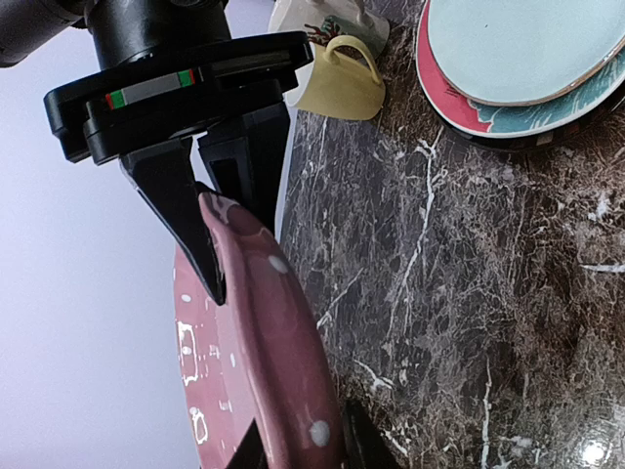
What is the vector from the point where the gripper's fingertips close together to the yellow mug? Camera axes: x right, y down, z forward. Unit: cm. 3.6, -21.4, 24.8
